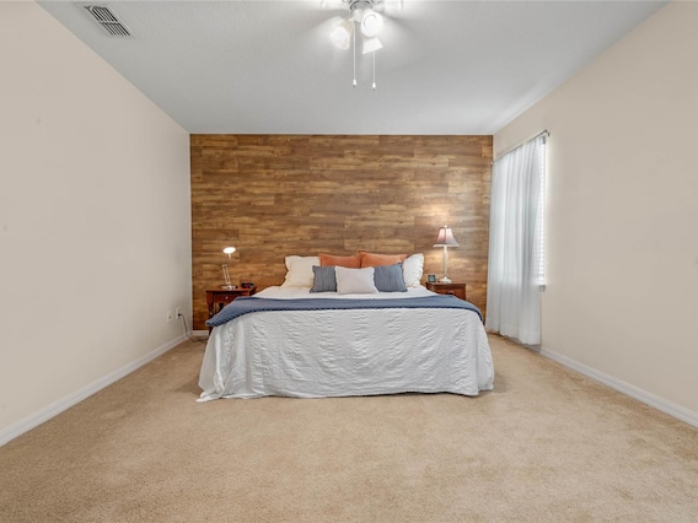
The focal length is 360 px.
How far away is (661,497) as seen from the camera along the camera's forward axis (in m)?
1.51

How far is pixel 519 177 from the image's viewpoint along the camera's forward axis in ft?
13.1

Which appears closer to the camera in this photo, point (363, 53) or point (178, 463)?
point (178, 463)

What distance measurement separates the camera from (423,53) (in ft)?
9.15

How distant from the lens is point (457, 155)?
477 centimetres

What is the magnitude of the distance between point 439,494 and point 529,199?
10.4 feet

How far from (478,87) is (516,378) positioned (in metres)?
2.65

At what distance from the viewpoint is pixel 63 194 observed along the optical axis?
7.96 feet

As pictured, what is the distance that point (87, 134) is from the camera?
105 inches

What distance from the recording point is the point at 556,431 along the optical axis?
2.08 m

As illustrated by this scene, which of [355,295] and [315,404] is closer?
[315,404]

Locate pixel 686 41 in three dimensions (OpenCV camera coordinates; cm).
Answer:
(206, -135, 221)

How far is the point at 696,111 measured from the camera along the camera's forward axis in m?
2.16

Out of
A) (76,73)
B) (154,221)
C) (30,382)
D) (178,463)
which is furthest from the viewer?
(154,221)

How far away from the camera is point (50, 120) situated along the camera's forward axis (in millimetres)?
2329

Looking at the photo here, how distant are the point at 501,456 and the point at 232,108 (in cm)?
386

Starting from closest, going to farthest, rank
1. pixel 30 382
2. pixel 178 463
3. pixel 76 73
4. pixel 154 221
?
pixel 178 463 → pixel 30 382 → pixel 76 73 → pixel 154 221

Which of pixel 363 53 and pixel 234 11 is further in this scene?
pixel 363 53

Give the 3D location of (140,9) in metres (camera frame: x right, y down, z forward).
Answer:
(-1.33, -1.61, 2.27)

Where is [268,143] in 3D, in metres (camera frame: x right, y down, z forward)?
(-1.05, -1.55, 4.66)

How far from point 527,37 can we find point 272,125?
2825 mm

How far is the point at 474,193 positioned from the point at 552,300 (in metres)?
1.85

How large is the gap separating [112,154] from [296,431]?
2678 mm
